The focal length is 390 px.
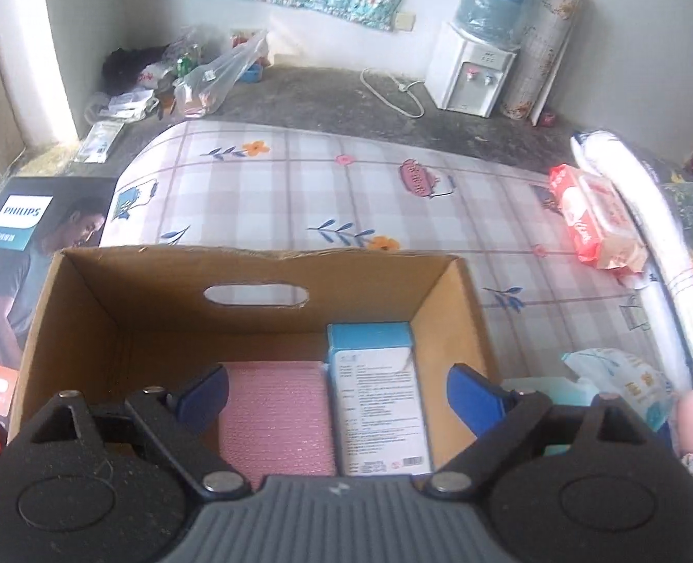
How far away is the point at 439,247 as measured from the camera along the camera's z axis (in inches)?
16.70

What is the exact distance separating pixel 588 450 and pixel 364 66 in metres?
1.85

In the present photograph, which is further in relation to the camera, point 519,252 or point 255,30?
point 255,30

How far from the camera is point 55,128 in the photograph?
40.11 inches

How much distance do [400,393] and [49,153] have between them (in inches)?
57.16

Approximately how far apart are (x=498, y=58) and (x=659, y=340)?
1.37m

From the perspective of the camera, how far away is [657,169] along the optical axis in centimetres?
54.0

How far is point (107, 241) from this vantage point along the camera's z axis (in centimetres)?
39.4

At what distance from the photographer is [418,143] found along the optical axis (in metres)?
1.35

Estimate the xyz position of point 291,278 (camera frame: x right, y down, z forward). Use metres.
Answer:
(-0.038, -0.002, 0.265)

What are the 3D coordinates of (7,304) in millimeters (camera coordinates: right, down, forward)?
(-413, 28, 334)

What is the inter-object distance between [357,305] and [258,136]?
31.4 cm

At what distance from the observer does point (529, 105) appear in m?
1.58

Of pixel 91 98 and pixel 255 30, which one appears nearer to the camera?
pixel 91 98

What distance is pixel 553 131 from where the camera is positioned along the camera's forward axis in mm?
1675

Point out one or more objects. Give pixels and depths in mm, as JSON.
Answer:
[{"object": "pink dotted sponge", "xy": [277, 423], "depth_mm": 260}, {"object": "cardboard box", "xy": [86, 319], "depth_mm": 240}, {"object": "red wipes pack", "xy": [592, 215], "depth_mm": 435}]

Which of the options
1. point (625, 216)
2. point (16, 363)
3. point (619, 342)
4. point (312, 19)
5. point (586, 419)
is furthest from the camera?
point (312, 19)

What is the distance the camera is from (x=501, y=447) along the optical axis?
2.73 inches
